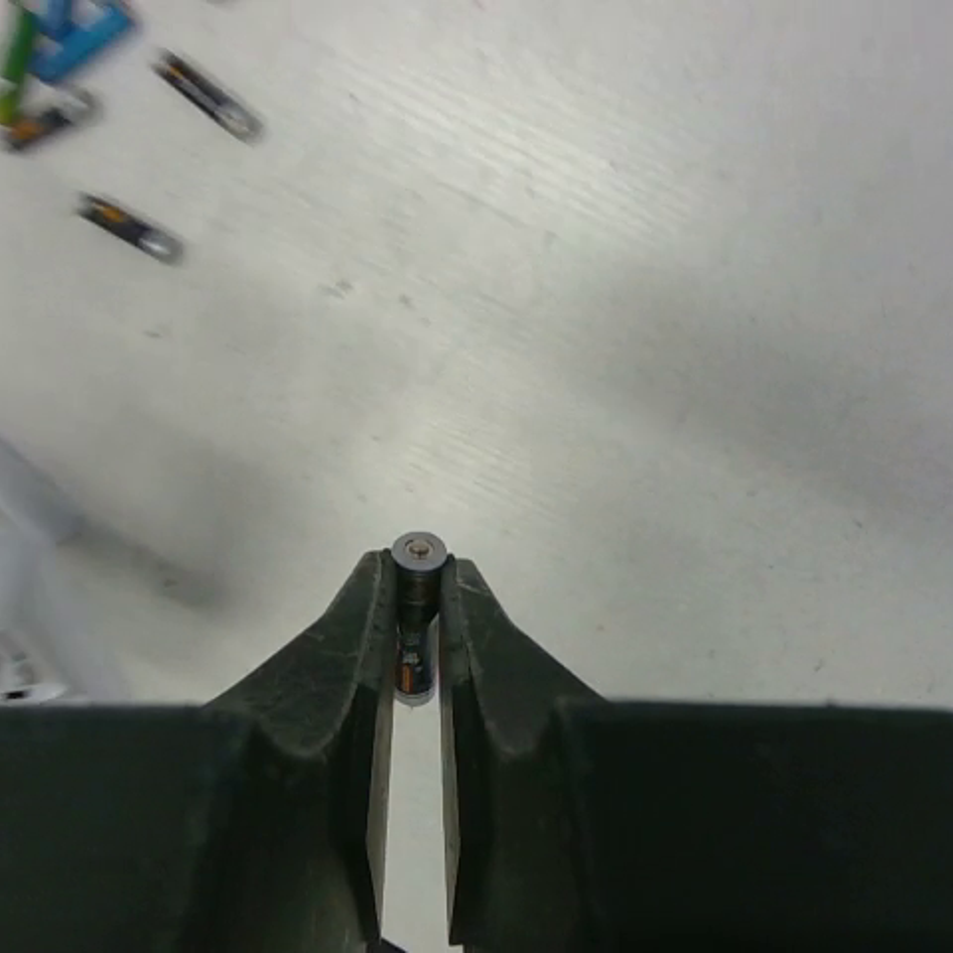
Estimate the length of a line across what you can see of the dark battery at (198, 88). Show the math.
True size ≈ 4.3 cm
Edge pixels: (161, 58), (257, 135)
Size in pixels = √((257 − 161)² + (135 − 58)²) = 123 px
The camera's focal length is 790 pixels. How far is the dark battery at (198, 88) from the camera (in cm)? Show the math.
Depth = focal length × true size / size in pixels = 790 × 4.3 / 123 = 27.6 cm
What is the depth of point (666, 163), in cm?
25.7
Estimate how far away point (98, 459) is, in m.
0.336
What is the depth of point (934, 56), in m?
0.233
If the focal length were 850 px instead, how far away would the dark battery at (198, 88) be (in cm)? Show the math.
Depth = focal length × true size / size in pixels = 850 × 4.3 / 123 = 29.7 cm
